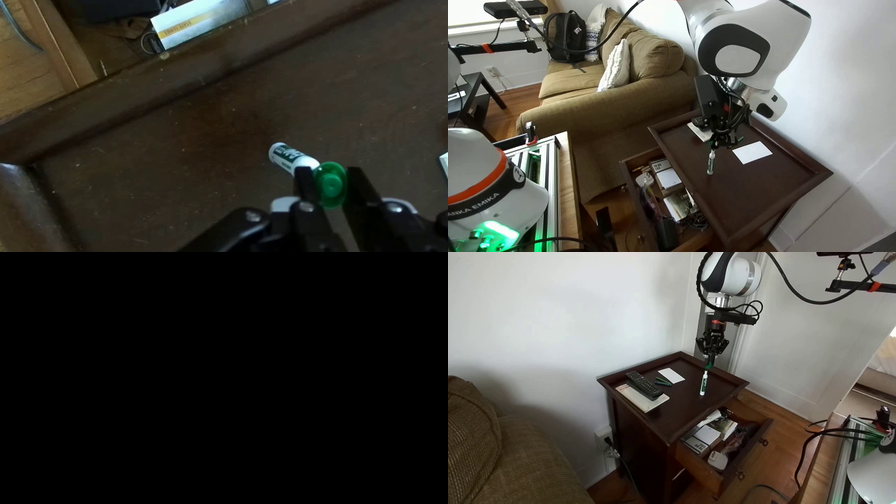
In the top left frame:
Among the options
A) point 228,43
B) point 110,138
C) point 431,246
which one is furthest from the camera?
point 110,138

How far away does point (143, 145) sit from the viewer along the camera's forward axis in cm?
30.1

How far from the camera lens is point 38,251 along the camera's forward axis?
27.8 cm

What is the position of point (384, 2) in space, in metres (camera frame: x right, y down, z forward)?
(0.130, -0.100, 0.297)

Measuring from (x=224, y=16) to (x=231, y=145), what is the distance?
156 mm

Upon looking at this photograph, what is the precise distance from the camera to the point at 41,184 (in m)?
0.298

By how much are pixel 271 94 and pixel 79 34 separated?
0.711 ft

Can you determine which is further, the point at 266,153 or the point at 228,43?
the point at 266,153

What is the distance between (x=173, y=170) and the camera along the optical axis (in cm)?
30.3

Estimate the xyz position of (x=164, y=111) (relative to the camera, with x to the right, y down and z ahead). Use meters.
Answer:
(-0.046, -0.011, 0.300)

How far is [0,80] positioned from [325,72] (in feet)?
2.951

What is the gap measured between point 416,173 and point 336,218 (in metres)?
0.081

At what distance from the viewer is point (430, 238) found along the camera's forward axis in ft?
0.314

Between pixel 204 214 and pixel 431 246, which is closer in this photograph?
pixel 431 246

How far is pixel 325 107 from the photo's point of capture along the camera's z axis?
30.4 centimetres

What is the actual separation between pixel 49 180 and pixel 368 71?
268 millimetres

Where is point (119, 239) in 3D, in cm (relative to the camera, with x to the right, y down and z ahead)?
(-8.3, 9.1, 30.4)

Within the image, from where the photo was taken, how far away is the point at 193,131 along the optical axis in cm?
30.2

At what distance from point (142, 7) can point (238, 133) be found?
169 mm

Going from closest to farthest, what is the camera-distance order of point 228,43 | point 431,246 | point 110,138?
point 431,246 < point 228,43 < point 110,138

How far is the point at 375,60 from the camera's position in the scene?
0.993 feet

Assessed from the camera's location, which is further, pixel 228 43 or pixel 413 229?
pixel 228 43

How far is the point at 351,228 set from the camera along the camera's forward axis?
5.70 inches
